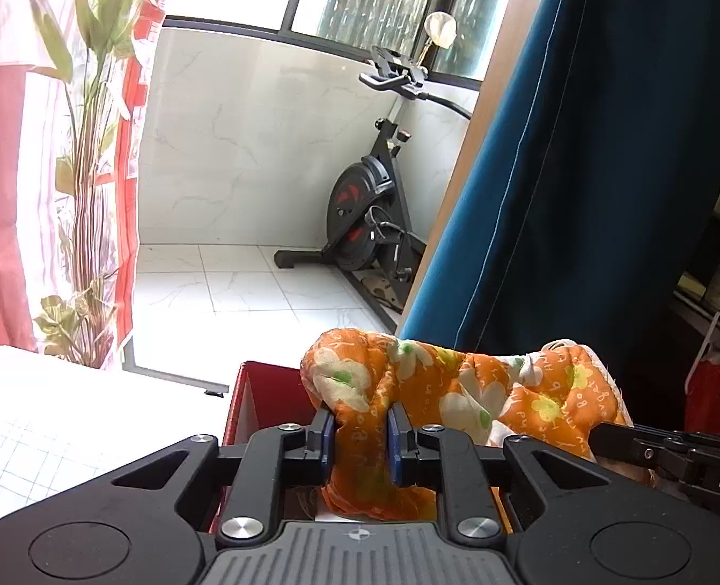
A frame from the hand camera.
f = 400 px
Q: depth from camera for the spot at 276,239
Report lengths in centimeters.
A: 198.0 cm
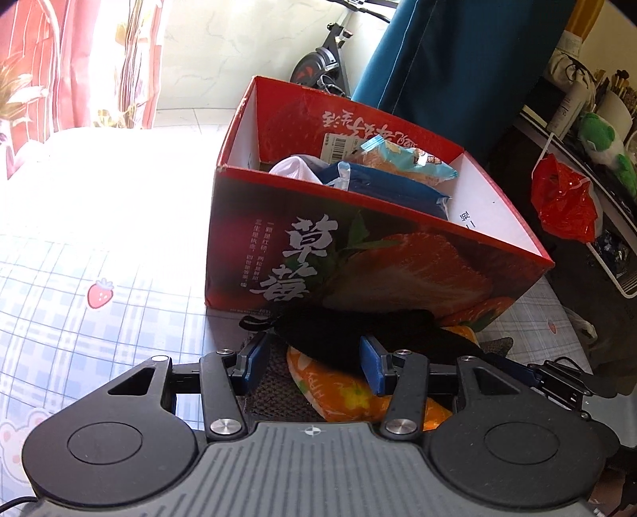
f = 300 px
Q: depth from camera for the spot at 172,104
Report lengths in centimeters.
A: 154.0 cm
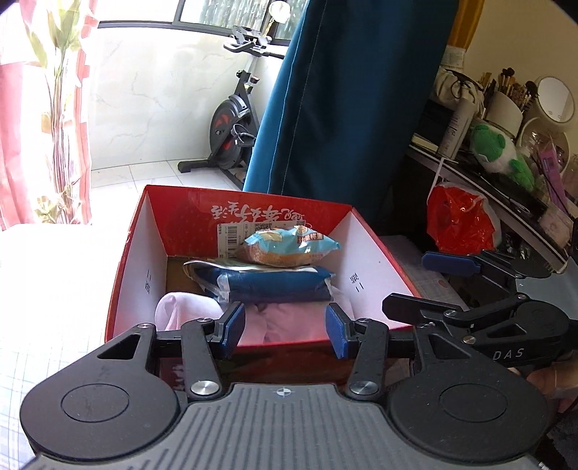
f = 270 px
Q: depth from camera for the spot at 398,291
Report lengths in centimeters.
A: 29.9 cm
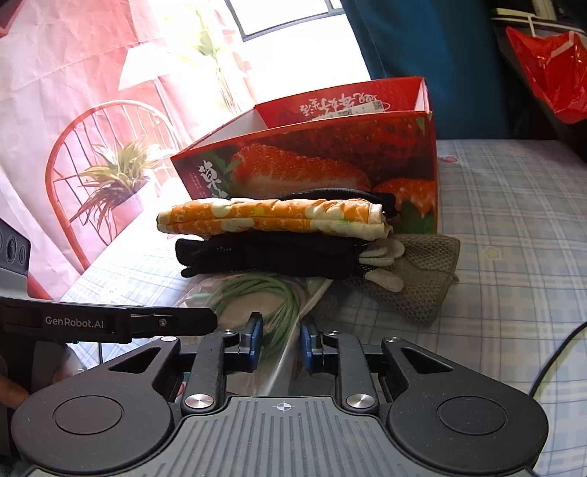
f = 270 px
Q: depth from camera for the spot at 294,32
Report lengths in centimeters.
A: 147.8 cm
